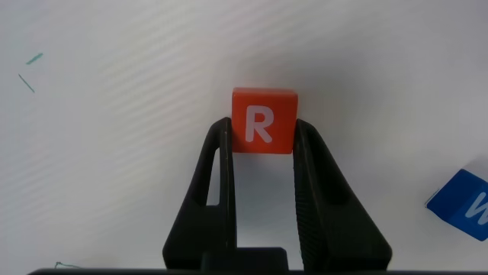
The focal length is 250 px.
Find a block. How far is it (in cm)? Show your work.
Pixel: (264, 107)
Edge pixels: (232, 119), (295, 121)
Apparent span = sqrt((295 - 232)^2 + (121 - 119)^2) = 63 px
Physical span: about 2.9 cm
Distance from the camera = focal length * physical span / apparent span = 250 * 2.9 / 63 = 11.5 cm
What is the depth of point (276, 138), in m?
0.115
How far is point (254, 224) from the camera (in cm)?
15.4
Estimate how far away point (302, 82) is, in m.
0.125
